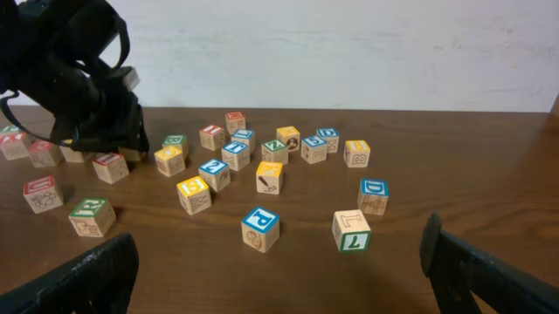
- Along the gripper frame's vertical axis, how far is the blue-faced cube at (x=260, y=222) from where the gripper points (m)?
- Down by 0.11 m.
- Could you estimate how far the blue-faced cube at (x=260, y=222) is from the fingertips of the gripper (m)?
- 0.20 m.
